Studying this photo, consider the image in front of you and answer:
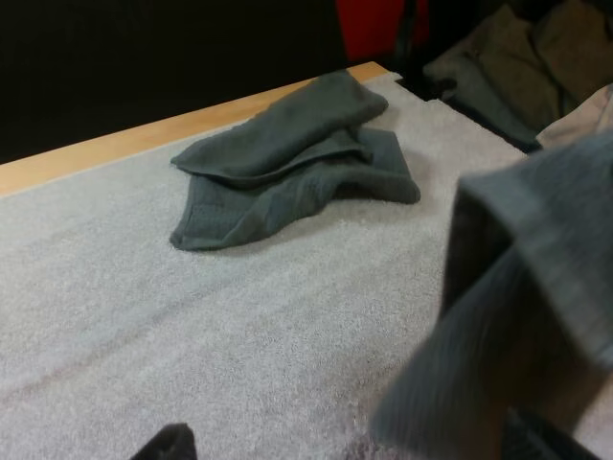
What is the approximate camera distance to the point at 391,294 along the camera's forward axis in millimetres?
509

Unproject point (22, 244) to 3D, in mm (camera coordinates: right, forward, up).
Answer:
(-244, 483, -4)

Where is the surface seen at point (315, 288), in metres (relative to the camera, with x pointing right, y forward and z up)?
(-0.003, 0.503, -0.043)

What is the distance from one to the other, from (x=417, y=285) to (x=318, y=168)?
0.513ft

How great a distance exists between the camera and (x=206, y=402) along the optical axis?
1.358 feet

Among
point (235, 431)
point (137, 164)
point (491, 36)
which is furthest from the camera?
point (491, 36)

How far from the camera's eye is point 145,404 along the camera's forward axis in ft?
1.335

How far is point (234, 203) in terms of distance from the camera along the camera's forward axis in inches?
21.70

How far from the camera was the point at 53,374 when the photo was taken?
410 mm

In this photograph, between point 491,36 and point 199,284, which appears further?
point 491,36

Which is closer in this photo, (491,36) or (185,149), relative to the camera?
(185,149)

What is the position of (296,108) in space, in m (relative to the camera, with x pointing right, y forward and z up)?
(-0.025, 0.626, 0.140)

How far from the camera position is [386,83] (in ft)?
2.553

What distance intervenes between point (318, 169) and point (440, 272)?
158mm

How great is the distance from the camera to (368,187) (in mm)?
591

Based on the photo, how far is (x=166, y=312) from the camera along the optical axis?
1.522ft

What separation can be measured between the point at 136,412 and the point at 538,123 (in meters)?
0.677

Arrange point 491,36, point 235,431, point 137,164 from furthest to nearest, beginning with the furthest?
point 491,36
point 137,164
point 235,431

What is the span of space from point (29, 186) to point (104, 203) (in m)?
0.068

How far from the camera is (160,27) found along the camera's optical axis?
671 mm

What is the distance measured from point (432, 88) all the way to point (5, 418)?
67.0 centimetres

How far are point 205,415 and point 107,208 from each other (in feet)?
0.747
